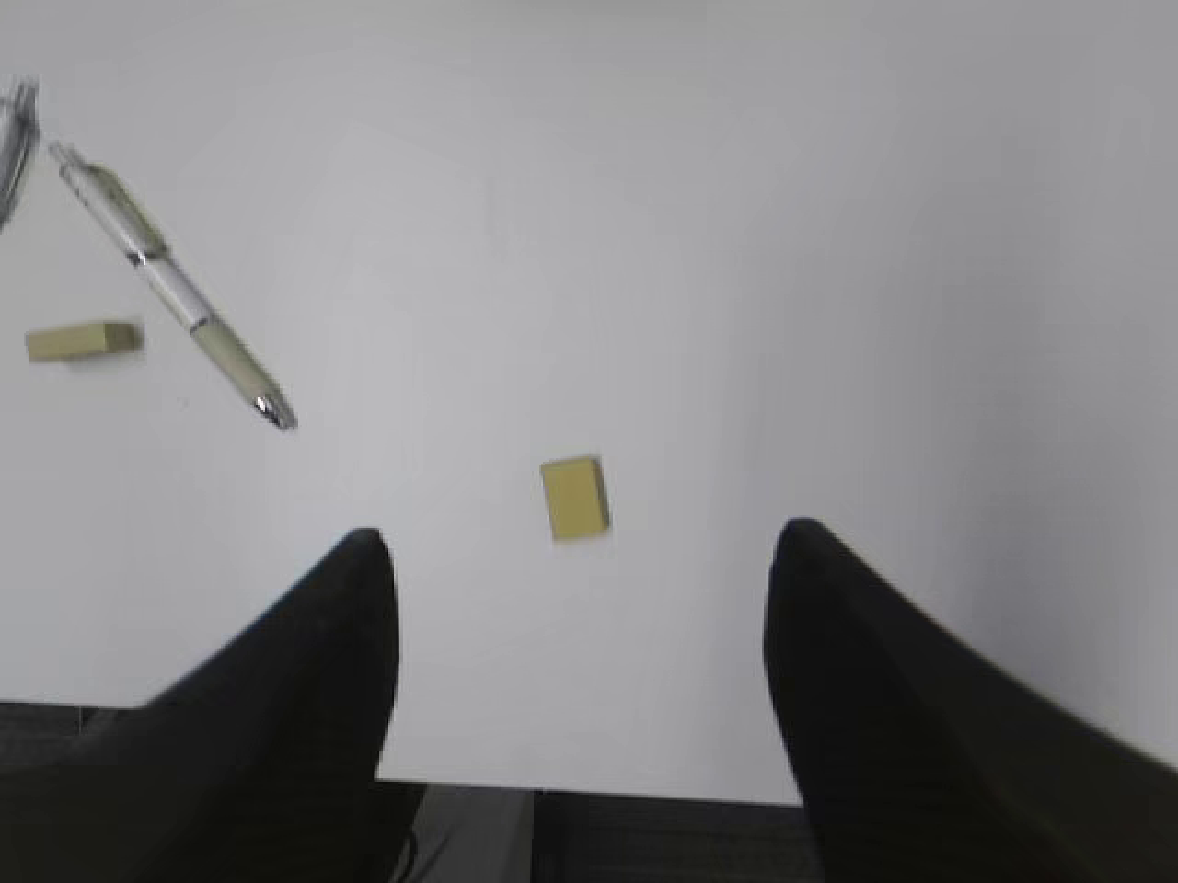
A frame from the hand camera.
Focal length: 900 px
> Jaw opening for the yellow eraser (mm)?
25 mm.
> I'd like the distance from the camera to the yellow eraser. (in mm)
360 mm.
